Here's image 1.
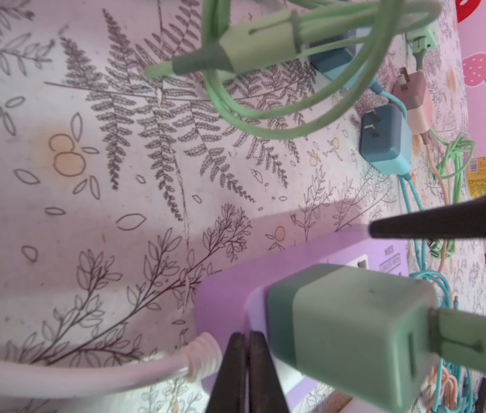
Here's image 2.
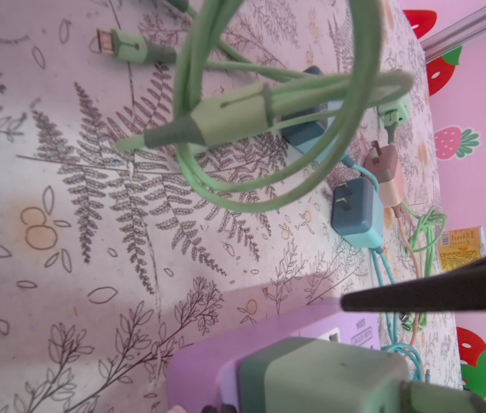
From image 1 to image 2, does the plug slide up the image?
No.
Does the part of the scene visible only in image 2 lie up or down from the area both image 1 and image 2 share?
Up.
